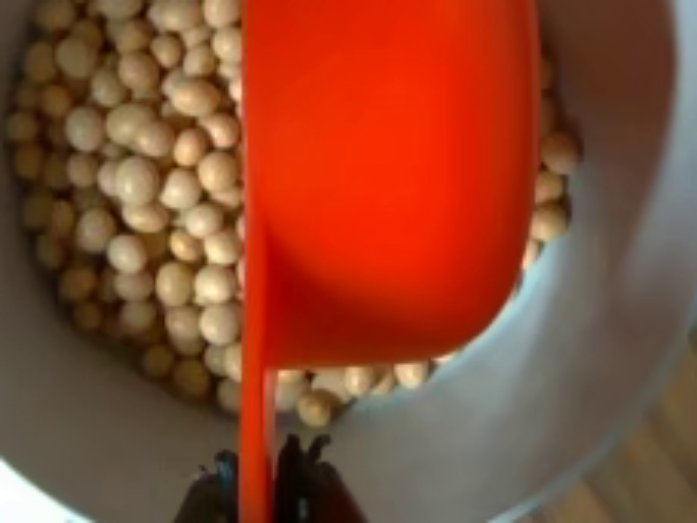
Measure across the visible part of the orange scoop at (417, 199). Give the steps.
Real size ≈ 2.6 cm
Opposite edges: (244, 198), (529, 200)
Apparent size = √((529 − 244)² + (200 − 198)²) = 285 px
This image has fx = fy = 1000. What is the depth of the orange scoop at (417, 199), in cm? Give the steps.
Distance from the camera = focal length × real size / apparent size = 1000 × 2.6 / 285 = 9.1 cm
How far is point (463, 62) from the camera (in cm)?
8.9
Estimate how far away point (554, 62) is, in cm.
16.5
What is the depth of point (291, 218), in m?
0.09
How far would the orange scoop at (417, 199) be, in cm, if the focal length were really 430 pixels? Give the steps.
Distance from the camera = focal length × real size / apparent size = 430 × 2.6 / 285 = 3.9 cm
